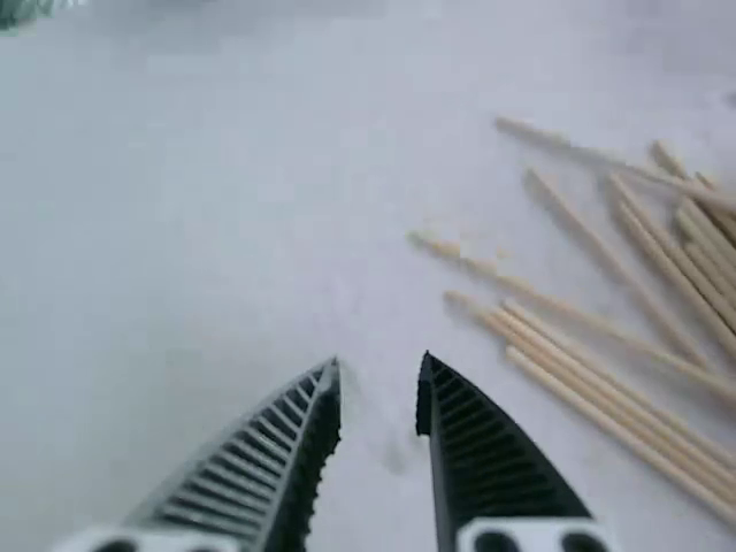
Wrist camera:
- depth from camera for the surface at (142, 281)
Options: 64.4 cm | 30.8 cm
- 30.8 cm
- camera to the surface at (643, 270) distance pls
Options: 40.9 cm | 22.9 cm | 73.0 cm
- 22.9 cm
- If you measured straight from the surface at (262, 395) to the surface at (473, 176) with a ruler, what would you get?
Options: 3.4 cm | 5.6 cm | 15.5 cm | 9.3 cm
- 15.5 cm
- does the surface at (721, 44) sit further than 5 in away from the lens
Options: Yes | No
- Yes
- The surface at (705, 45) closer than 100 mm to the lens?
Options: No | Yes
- No
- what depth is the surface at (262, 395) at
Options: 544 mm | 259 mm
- 259 mm
